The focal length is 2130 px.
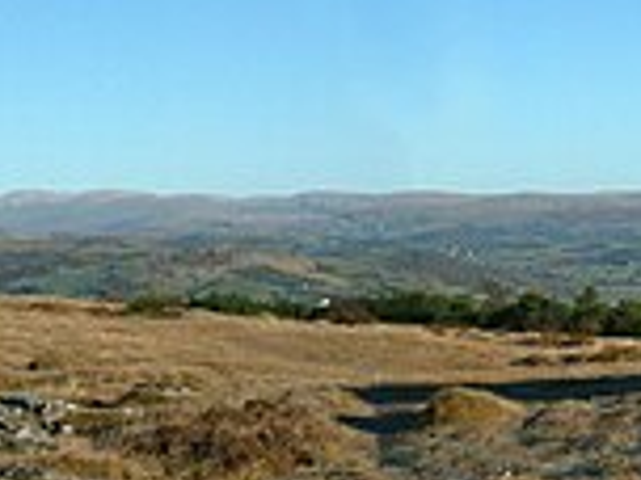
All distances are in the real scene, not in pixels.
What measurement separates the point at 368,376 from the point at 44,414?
14.3 m

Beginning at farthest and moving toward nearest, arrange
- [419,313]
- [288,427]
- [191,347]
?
[419,313] > [191,347] > [288,427]

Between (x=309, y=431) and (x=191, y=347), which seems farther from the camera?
(x=191, y=347)

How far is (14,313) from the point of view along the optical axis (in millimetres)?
76785

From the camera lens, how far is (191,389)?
1824 inches

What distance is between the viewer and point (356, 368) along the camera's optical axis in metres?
56.7

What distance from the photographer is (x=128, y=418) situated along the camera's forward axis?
38.9 meters

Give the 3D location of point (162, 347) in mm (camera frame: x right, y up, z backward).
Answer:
(-4387, -2974, -59570)

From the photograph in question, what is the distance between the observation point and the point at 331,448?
33.9 m

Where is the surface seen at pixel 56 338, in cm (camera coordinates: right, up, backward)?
(-753, -290, -6177)

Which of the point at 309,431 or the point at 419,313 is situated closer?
the point at 309,431

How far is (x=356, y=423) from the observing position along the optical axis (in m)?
39.4

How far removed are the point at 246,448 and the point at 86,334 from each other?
105 feet

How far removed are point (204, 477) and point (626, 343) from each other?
39.3 meters

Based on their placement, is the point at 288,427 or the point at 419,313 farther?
the point at 419,313

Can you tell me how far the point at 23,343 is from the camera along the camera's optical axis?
60.2 m

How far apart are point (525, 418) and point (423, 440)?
2.37m

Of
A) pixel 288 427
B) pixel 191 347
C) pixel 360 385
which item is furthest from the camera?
pixel 191 347

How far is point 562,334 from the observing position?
7391cm

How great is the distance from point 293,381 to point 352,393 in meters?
5.07

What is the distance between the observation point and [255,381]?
165 feet

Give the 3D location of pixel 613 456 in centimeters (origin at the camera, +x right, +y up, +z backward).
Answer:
(370, -293, -3122)

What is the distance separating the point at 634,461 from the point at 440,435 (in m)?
5.59
